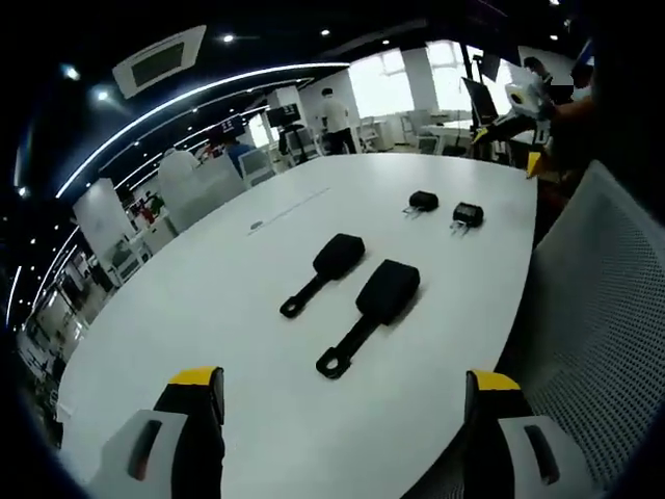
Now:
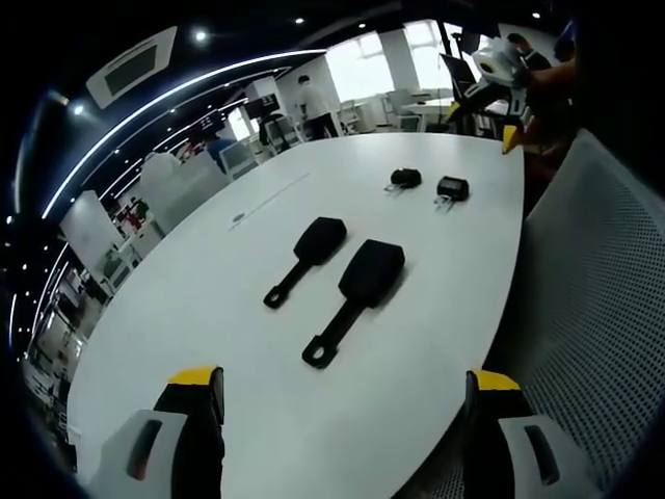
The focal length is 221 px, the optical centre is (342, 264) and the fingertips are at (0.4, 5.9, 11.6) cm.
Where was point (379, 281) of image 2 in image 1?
[395, 300]
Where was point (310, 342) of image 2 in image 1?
[324, 353]
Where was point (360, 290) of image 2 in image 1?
[375, 307]
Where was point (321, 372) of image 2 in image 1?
[333, 382]
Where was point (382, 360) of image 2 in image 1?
[394, 374]
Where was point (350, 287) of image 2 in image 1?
[367, 304]
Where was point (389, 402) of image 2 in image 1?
[398, 414]
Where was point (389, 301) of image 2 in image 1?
[403, 319]
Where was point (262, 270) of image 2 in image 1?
[277, 279]
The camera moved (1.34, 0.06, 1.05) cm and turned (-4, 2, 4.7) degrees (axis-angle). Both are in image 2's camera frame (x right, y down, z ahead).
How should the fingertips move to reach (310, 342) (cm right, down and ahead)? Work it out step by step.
Match in image 1: (324, 353)
Lens distortion: too large to triangulate
Depth by eye ≈ 21.5 cm
Right of the camera ≈ -3.3 cm
Down from the camera ≈ 8.0 cm
From the fingertips = (right, down, depth) - fingertips = (-3.3, 8.0, 21.5) - (0.4, 5.9, 11.6) = (-3.7, 2.1, 9.9) cm
If I closed now, would that point be between the fingertips? no
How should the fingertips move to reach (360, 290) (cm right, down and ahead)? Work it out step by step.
Match in image 1: (375, 307)
Lens distortion: too large to triangulate
Depth by eye ≈ 22.4 cm
Right of the camera = (x - centre x) * depth / focal length = (360 - 342) * 22.4 / 221 = 1.8 cm
Down from the camera = (y - centre y) * depth / focal length = (290 - 264) * 22.4 / 221 = 2.6 cm
From the fingertips = (right, down, depth) - fingertips = (1.8, 2.6, 22.4) - (0.4, 5.9, 11.6) = (1.4, -3.3, 10.8) cm
If I closed now, would that point be between the fingertips? no
